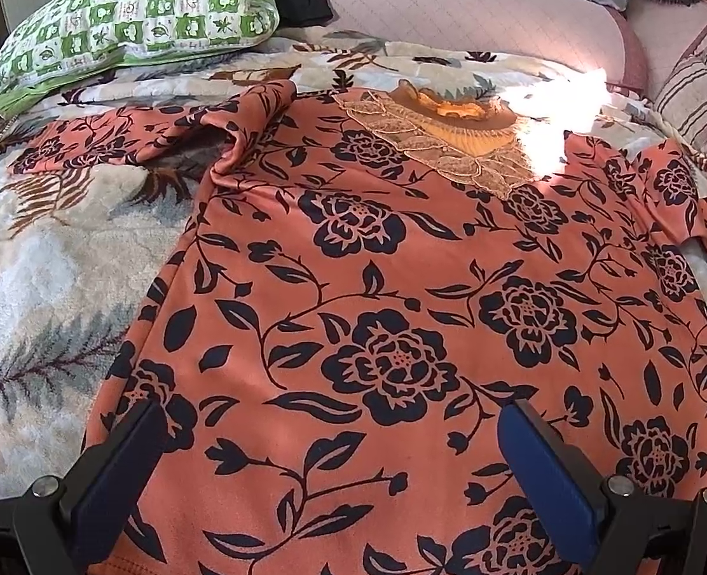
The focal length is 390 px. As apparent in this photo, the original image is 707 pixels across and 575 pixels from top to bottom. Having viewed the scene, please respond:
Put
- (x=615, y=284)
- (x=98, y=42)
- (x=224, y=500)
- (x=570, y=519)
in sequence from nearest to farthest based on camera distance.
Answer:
(x=570, y=519)
(x=224, y=500)
(x=615, y=284)
(x=98, y=42)

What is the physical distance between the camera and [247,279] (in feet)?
0.82

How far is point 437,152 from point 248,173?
196 millimetres

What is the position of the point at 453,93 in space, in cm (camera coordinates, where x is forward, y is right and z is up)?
(48.8, 14.4, 27.1)

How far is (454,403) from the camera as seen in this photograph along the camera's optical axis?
20.7cm

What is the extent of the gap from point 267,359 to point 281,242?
97 mm

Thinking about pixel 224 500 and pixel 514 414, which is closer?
pixel 514 414

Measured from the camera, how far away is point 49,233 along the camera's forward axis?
253mm

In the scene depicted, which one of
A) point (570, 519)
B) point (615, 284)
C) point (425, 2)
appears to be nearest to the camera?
point (570, 519)

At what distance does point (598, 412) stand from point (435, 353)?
11.7 centimetres

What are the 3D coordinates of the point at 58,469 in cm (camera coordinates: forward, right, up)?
(16.5, -17.4, -11.0)

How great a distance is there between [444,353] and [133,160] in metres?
0.33

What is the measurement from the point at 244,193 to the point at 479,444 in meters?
0.25

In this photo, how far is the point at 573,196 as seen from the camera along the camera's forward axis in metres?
0.35

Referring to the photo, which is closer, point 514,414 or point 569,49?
point 514,414

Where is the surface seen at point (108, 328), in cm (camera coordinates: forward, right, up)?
(22.2, -16.3, -2.7)

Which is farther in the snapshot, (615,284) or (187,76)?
(187,76)

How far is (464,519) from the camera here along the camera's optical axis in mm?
171

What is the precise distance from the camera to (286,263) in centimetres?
26.4

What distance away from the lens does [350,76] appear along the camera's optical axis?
48.2 cm

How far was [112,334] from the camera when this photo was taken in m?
0.22

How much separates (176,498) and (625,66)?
0.97 m

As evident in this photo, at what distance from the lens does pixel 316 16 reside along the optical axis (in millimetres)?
544
